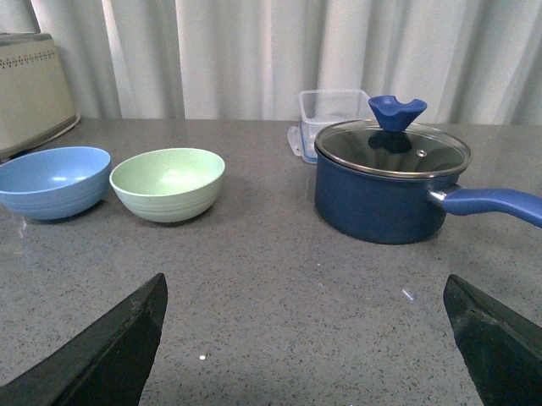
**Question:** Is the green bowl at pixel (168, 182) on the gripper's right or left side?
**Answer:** left

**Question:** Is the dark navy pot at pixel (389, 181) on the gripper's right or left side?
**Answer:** right

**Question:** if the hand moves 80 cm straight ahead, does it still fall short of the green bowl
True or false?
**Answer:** False

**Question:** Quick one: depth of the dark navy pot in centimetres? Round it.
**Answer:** 32

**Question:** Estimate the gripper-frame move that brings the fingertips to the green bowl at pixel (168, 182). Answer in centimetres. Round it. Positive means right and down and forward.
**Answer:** -15, 13, 34

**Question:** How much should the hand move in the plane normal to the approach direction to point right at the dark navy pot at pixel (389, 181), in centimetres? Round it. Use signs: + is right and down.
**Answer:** 10, 7

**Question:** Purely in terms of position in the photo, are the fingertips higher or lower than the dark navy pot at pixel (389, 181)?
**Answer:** Lower

